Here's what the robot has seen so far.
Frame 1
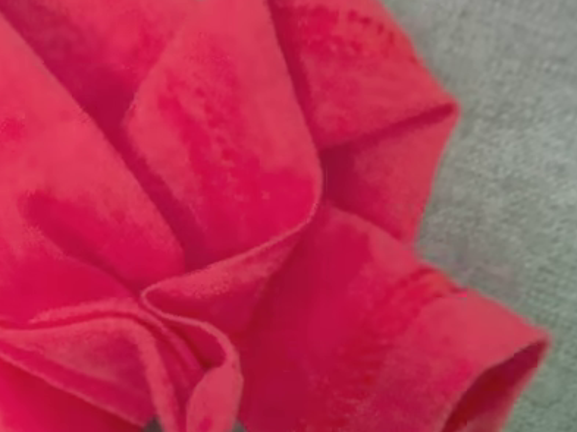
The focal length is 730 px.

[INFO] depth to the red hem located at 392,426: 10.4 cm
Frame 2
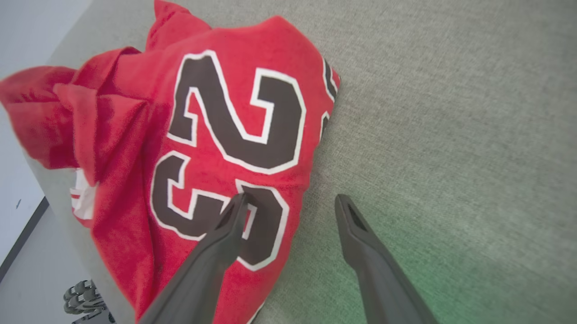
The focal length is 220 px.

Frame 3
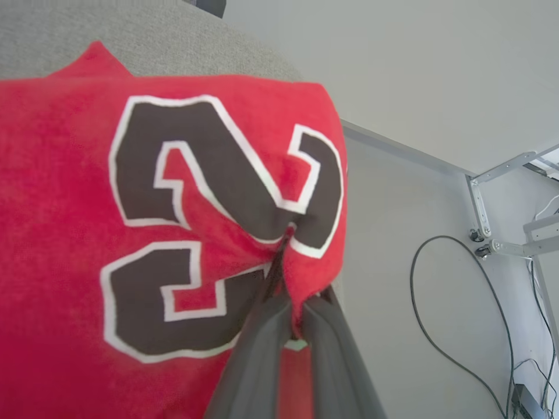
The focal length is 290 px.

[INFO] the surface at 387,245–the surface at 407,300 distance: 13.9 cm
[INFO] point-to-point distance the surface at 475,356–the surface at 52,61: 96.0 cm
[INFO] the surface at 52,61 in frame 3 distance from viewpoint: 18.8 cm
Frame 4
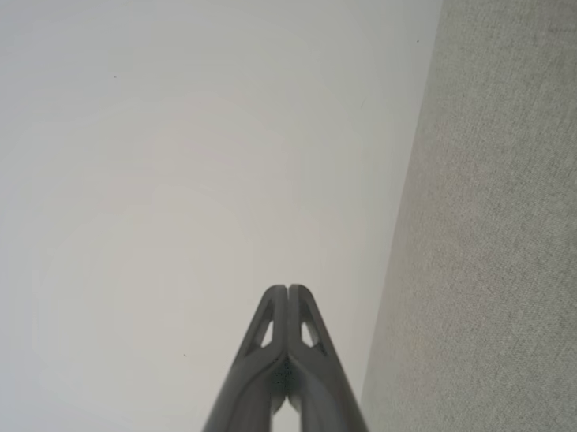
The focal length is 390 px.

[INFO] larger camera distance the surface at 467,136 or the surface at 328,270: the surface at 328,270
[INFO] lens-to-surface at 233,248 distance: 59.9 cm
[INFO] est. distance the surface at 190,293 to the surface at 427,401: 41.4 cm
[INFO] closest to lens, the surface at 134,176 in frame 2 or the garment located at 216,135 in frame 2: the garment located at 216,135 in frame 2
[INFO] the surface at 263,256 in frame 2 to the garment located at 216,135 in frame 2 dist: 5.8 cm
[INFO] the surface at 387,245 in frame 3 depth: 72.8 cm
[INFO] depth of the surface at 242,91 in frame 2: 9.2 cm
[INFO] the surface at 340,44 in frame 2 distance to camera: 14.8 cm
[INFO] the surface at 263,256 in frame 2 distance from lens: 9.9 cm
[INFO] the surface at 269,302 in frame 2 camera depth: 11.9 cm
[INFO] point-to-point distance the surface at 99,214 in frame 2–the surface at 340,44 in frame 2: 17.8 cm
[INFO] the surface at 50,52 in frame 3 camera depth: 19.0 cm
